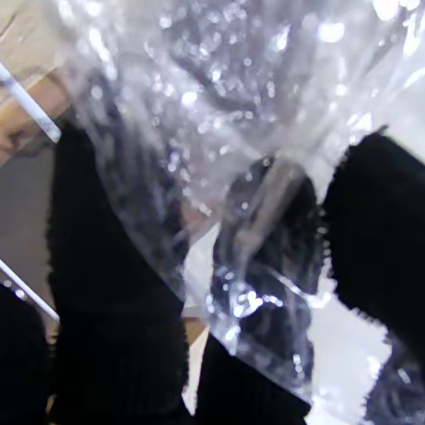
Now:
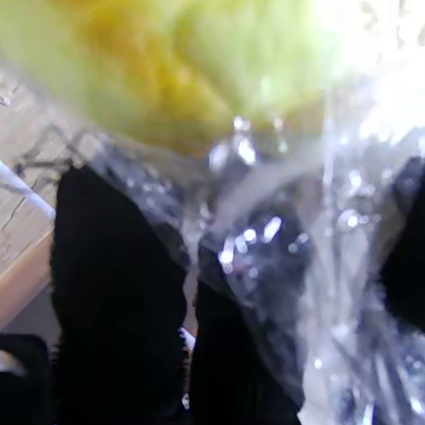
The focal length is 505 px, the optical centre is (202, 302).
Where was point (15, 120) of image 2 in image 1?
out of view
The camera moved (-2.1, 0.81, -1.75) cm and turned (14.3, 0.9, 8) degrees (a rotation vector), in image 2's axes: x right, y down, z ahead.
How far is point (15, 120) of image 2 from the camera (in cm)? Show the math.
Match in image 1: out of view, so can't triangulate
Depth ~ 25.5 cm
